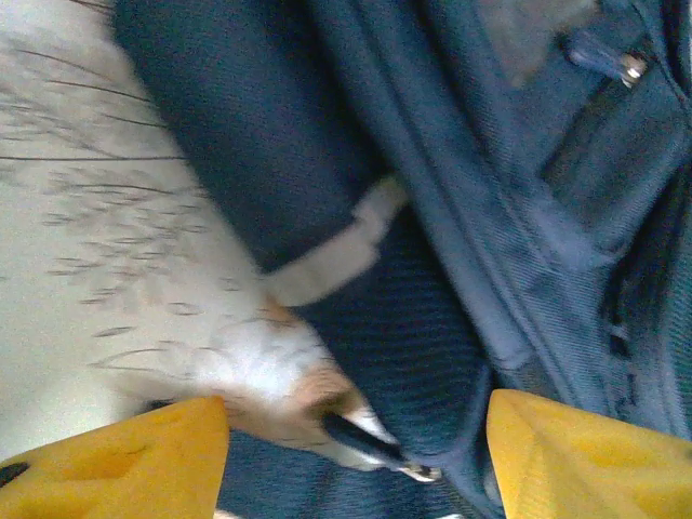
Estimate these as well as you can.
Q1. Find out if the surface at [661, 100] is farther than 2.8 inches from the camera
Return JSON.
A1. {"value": true}

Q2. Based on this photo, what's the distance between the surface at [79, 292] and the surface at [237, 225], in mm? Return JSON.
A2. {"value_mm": 45}

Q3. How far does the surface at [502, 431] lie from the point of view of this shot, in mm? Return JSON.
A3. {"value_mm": 85}

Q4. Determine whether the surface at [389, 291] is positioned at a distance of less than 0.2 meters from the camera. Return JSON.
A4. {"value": true}

